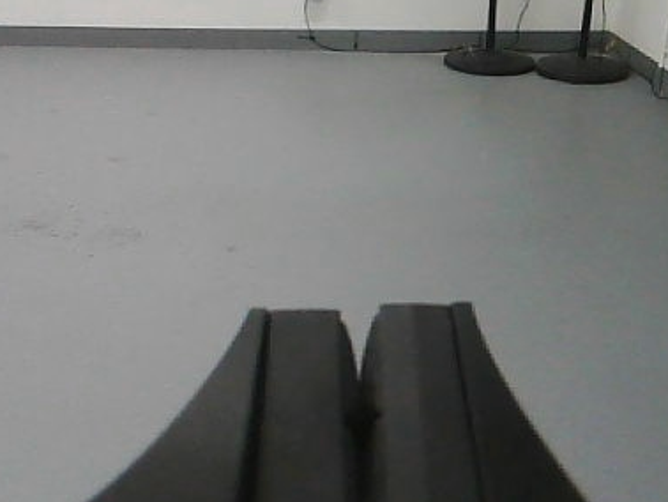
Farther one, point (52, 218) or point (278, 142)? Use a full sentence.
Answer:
Comparing how far point (52, 218) and point (278, 142) are from the camera, the farther is point (278, 142).
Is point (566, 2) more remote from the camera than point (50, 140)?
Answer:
yes
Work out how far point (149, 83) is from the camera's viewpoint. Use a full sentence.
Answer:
The picture puts point (149, 83) at a depth of 11.0 ft.
